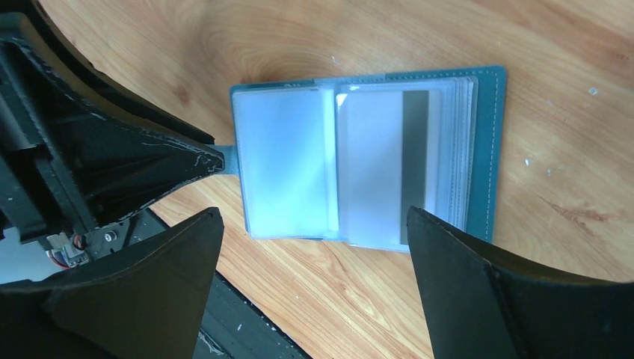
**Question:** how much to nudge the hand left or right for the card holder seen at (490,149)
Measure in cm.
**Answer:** right by 9.6 centimetres

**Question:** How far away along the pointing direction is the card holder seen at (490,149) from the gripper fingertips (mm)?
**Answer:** 35 millimetres

